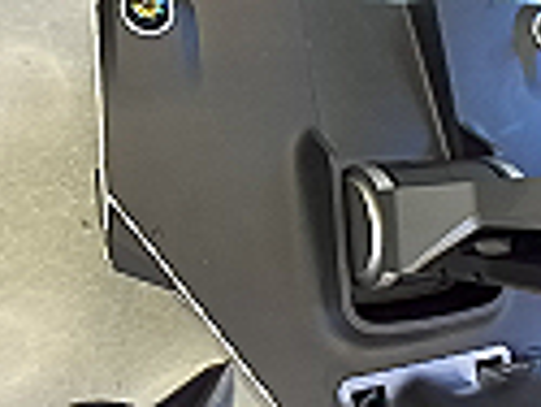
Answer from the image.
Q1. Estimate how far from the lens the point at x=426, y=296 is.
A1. 46.8 centimeters

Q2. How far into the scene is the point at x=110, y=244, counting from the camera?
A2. 40.5 centimeters

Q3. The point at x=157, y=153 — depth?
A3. 39.8 centimeters

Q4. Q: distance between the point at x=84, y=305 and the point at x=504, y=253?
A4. 64.3 centimeters

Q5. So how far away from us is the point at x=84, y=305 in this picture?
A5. 67.9 centimeters

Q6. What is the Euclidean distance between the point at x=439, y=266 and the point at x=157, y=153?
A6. 28.1 centimeters

